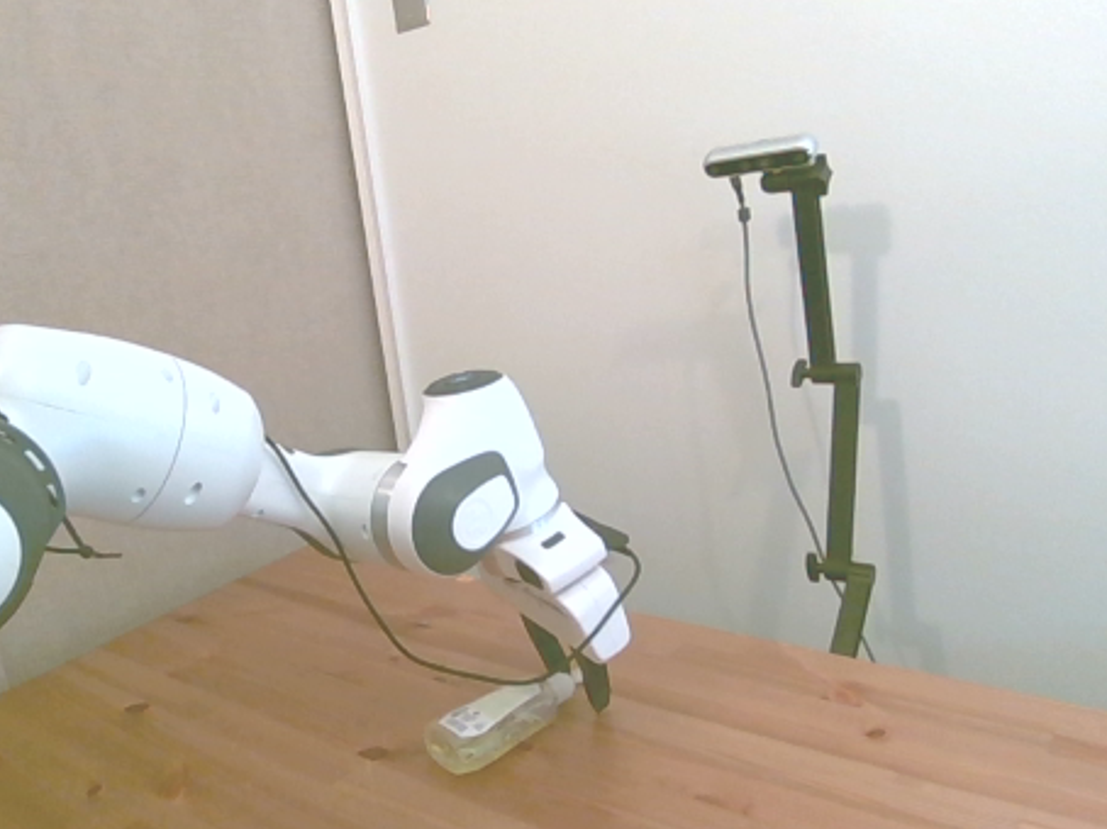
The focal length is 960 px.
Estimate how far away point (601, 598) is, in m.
0.792
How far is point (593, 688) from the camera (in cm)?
87.6
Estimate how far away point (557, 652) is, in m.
0.949
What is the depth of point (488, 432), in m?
0.768
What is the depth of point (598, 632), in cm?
79.3
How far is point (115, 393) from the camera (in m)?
0.531
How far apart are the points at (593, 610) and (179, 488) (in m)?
0.374
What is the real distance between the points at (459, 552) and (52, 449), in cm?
31.9
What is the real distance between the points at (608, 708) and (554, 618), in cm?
11.6
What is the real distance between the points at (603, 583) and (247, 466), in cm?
33.9
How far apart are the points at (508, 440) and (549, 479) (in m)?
0.069
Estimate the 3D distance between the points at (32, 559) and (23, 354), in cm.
11.7
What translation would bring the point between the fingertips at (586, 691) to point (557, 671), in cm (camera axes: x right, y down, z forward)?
-2.6, -1.4, 2.1
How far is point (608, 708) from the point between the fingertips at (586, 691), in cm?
4.2
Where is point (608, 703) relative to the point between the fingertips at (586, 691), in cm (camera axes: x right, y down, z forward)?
1.5, 0.0, -4.2
